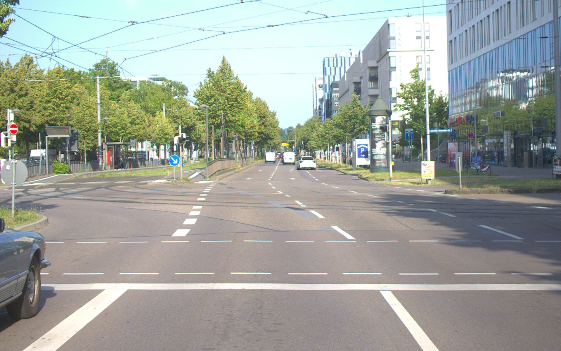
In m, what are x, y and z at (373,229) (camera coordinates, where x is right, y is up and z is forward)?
(1.89, -1.12, 19.86)

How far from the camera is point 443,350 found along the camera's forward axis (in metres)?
7.97

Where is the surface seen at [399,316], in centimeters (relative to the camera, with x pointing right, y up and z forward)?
(116, -137, 958)

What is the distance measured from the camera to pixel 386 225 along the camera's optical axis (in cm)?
2065

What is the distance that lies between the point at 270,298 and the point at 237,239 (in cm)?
712

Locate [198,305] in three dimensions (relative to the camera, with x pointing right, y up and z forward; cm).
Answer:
(-80, -133, 1000)

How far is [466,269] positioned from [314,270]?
2.10 m

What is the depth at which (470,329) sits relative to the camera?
8.90 meters

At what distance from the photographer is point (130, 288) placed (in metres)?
11.5

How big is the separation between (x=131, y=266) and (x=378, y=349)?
6500 millimetres

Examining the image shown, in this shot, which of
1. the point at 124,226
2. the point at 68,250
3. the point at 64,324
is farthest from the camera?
the point at 124,226

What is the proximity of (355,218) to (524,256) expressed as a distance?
790cm

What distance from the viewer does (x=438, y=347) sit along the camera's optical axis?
26.2ft

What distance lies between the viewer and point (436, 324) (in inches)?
360

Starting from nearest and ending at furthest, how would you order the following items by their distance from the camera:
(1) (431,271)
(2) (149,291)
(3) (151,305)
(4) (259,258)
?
(3) (151,305) < (2) (149,291) < (1) (431,271) < (4) (259,258)

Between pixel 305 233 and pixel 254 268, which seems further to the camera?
pixel 305 233

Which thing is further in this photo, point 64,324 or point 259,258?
point 259,258

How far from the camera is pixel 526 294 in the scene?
11.0 m

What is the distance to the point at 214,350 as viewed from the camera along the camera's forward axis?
7.94 m

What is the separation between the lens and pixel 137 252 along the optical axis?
15.5m

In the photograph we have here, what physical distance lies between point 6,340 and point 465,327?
13.1ft

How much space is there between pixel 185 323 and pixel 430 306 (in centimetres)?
270
